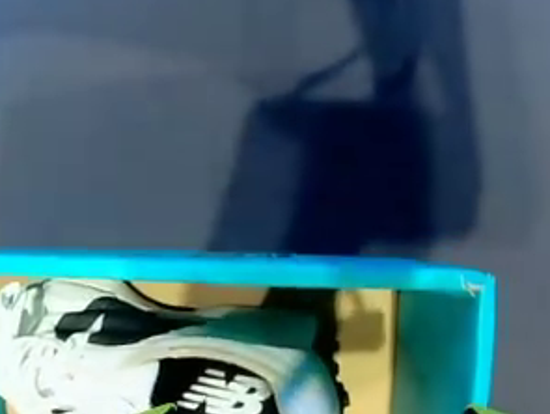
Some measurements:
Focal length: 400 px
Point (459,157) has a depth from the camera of 28.2 cm.
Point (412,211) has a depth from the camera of 28.0 cm.
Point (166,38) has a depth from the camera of 31.0 cm.
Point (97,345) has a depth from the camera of 19.1 cm.
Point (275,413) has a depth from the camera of 21.6 cm.
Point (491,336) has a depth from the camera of 13.3 cm.
